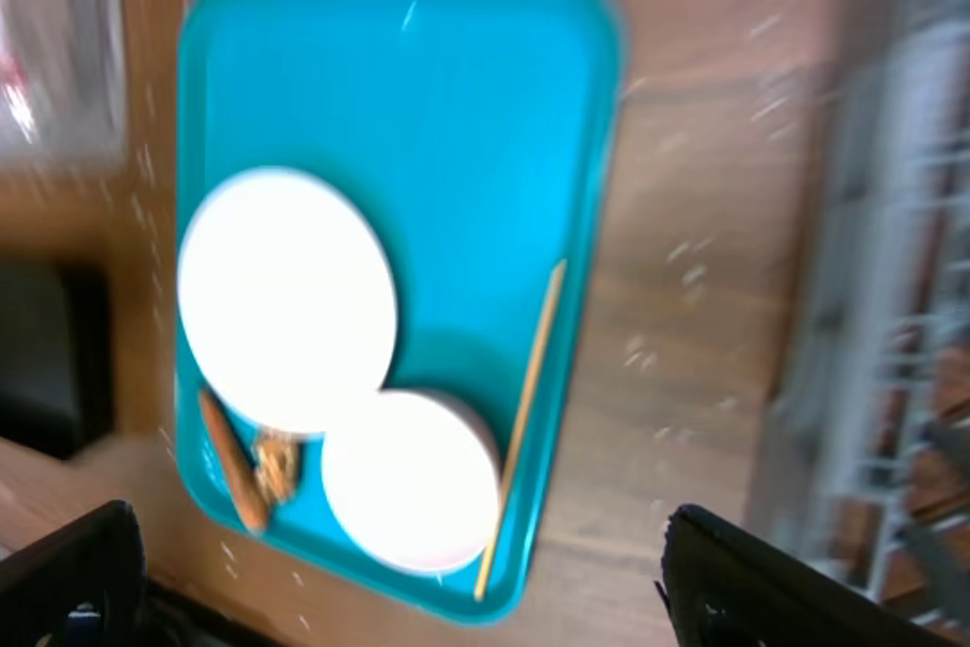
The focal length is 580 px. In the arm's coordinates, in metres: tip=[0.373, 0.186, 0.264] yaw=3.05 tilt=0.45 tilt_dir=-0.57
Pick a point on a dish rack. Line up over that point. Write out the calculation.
Dish rack: at (859, 416)
Where the gripper would land: (587, 286)
Gap right in the image ~ 0.108 m
Gap up in the image ~ -0.023 m
Image right, in the arm's axes = (cos(yaw), sin(yaw)) = (cos(3.05), sin(3.05)) = (-0.996, 0.091)
Image up, in the arm's axes = (-sin(yaw), cos(yaw)) = (-0.091, -0.996)
Move = gap right * image right + gap up * image up = 0.108 * (-0.996, 0.091) + (-0.023) * (-0.091, -0.996) = (-0.105, 0.033) m
New position = tip + move = (0.373, 0.186) + (-0.105, 0.033) = (0.268, 0.219) m
Length of the move = sqrt((-0.105)**2 + 0.033**2) = 0.110 m
Lined up before moving (within 0.02 m)? 0.110 >= 0.02, so no
